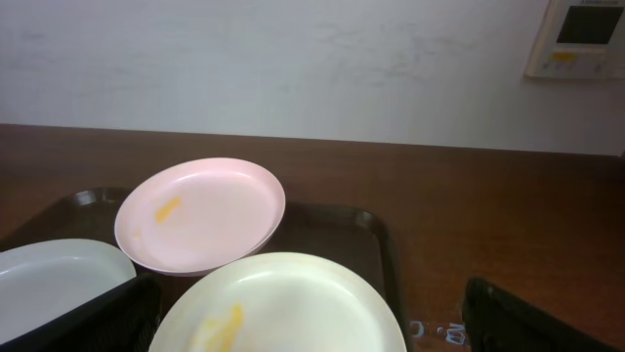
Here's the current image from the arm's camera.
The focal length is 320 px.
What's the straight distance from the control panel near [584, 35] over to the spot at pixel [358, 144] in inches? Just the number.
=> 16.1
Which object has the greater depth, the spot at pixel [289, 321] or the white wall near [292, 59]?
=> white wall near [292, 59]
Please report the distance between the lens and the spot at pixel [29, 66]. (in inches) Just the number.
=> 22.8
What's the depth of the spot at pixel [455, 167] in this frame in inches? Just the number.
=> 21.5
